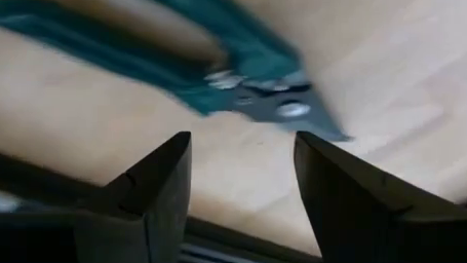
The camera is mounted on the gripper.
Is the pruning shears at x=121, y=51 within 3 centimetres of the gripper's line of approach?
Nope

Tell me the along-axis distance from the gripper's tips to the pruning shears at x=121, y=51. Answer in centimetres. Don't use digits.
Two centimetres

